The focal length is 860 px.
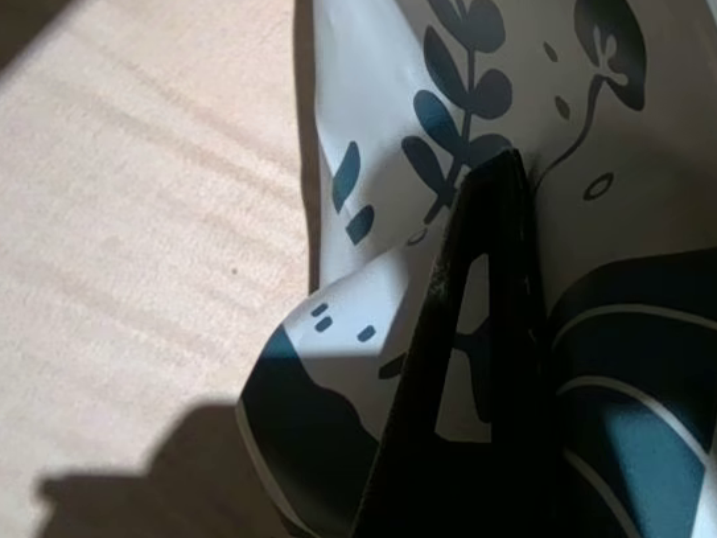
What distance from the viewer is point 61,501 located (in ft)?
0.603

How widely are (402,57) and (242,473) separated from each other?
94 mm

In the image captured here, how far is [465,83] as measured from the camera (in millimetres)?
157

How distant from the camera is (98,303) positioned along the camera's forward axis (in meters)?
0.195

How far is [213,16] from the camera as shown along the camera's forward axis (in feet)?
0.711

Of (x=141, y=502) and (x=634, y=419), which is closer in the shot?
(x=634, y=419)

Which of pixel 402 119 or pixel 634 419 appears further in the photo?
pixel 402 119

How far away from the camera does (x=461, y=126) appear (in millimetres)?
161

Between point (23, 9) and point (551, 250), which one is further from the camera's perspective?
point (23, 9)

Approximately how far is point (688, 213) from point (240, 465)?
123 mm

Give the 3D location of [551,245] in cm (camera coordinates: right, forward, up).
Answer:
(2.6, 11.2, 0.3)

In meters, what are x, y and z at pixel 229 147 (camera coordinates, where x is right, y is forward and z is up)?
(-0.030, 0.208, 0.029)

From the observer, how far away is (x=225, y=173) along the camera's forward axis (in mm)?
207

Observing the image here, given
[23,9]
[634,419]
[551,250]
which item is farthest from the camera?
[23,9]

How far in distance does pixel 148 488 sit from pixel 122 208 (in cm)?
6.2

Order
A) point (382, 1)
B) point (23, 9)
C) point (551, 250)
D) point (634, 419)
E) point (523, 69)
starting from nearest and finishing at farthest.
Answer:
1. point (634, 419)
2. point (551, 250)
3. point (523, 69)
4. point (382, 1)
5. point (23, 9)

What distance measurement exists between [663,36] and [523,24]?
36 mm

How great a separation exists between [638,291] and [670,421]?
0.051 ft

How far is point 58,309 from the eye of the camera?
194 millimetres

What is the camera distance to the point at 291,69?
0.709ft

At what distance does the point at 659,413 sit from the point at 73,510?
134 mm

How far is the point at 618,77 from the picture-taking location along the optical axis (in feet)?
0.361

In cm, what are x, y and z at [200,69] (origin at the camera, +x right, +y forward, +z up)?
(-3.8, 21.3, 4.9)
